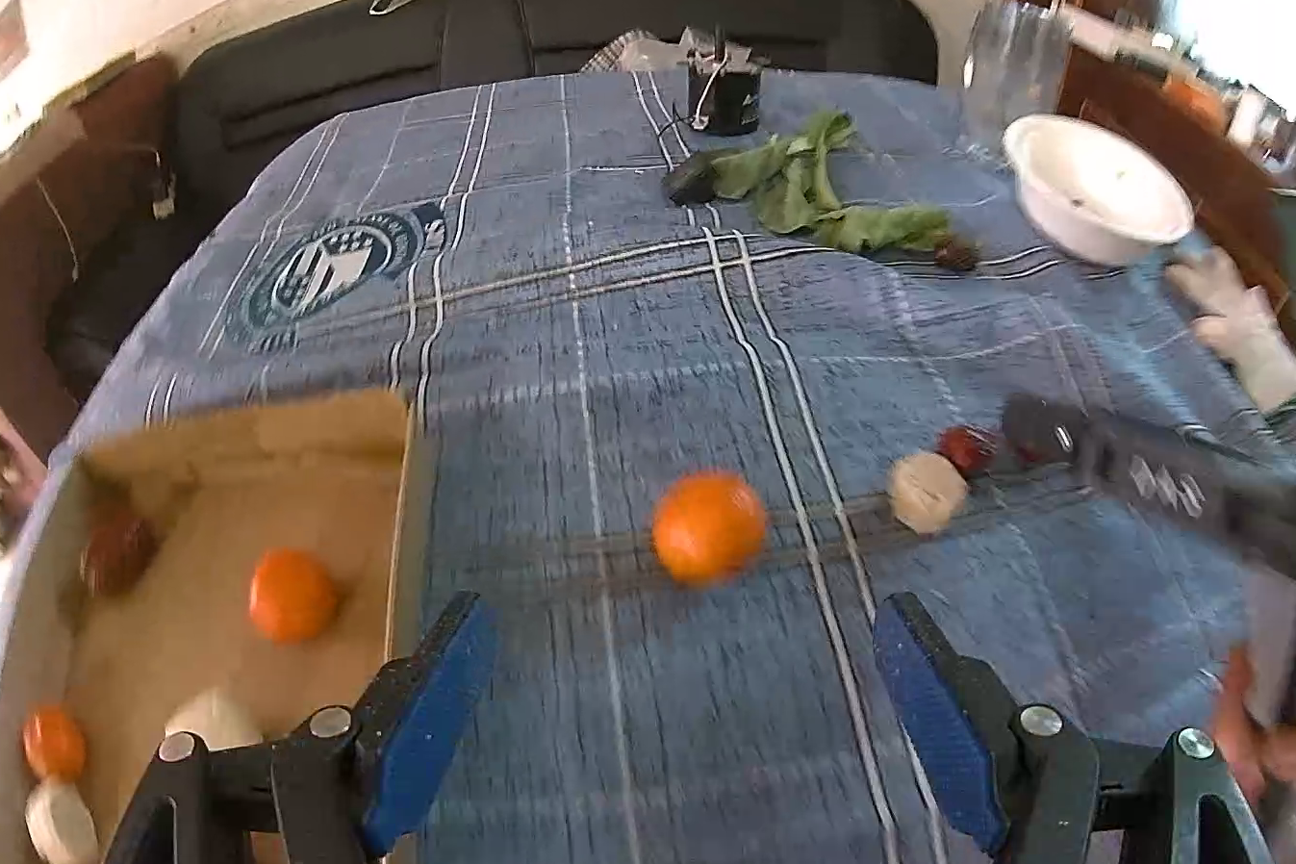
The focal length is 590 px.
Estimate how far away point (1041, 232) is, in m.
0.338
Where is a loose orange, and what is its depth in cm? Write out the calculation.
Position in the image: (708, 525)
Edges: (654, 553), (760, 500)
Size in pixels = √((760 - 654)² + (553 - 500)²) = 119 px
Actual size ≈ 3.6 cm
Distance from the camera = focal length × actual size / size in pixels = 590 × 3.6 / 119 = 17.8 cm
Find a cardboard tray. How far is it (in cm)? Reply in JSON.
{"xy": [403, 504], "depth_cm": 16.5}
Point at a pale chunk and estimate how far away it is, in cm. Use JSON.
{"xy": [925, 492], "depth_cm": 19.6}
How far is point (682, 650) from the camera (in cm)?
17.6
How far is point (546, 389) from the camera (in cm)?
24.1
